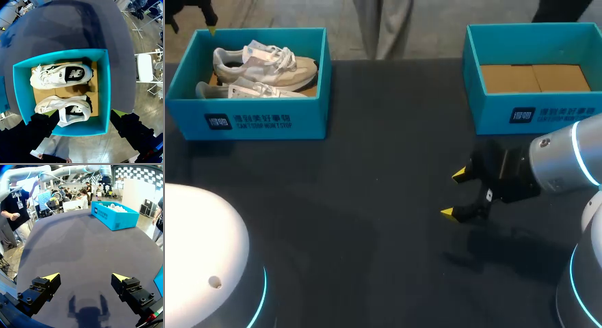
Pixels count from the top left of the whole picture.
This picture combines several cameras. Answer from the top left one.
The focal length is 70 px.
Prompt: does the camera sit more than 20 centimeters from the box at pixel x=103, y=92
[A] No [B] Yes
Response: B

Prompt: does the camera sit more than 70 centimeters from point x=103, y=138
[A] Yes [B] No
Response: A

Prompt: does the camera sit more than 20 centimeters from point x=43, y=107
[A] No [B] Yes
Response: B

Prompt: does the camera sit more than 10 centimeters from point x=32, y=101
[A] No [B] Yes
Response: B

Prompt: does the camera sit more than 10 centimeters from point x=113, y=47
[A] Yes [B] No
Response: A

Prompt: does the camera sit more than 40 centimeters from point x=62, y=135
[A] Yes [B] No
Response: B

